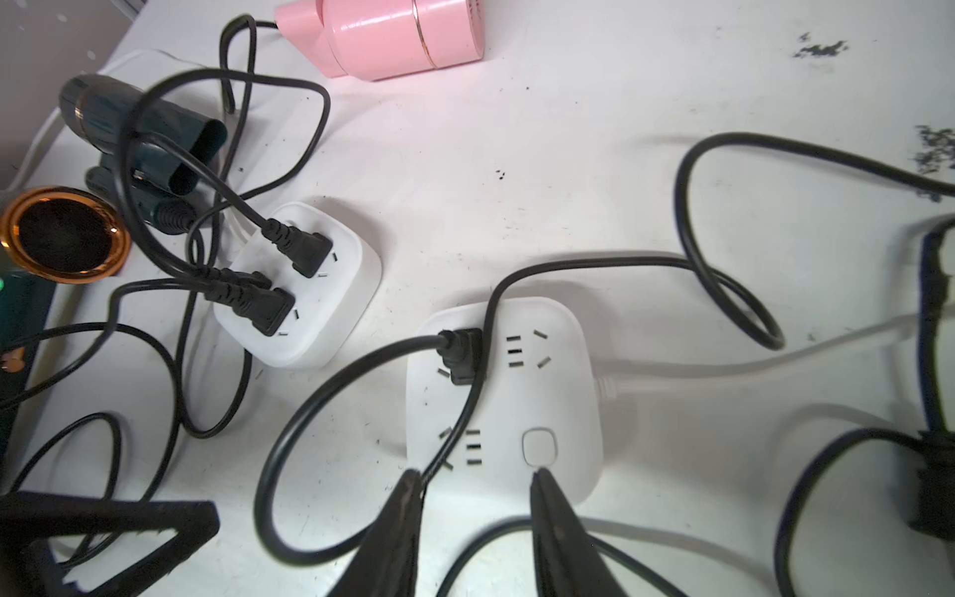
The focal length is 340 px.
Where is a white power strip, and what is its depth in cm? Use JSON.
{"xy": [333, 295], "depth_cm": 21.1}
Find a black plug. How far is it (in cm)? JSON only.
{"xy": [306, 247], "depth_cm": 20.9}
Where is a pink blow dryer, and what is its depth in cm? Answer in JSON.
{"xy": [373, 40], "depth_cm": 25.8}
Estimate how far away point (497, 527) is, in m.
0.177
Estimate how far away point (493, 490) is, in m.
0.157
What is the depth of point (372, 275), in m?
0.228
